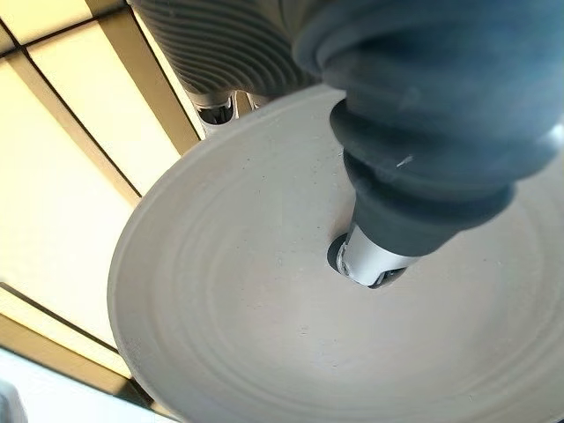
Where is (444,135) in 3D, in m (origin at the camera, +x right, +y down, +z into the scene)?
(0.015, -0.009, 0.027)

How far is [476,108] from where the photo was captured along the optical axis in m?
0.025

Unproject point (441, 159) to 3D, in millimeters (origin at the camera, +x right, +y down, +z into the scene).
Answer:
(16, -7, 29)

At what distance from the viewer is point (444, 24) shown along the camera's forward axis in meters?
0.023

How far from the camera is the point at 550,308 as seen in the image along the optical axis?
144mm

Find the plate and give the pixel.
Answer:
[263, 326]

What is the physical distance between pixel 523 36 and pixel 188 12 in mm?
37

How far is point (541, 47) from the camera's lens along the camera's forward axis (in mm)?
23

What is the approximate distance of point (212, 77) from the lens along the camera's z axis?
49 millimetres

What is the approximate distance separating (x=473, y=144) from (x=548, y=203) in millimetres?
137

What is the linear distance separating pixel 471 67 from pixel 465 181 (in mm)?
11

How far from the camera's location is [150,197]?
0.084 m

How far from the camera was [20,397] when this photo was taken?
0.952ft

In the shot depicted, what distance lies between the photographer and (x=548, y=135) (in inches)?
1.05
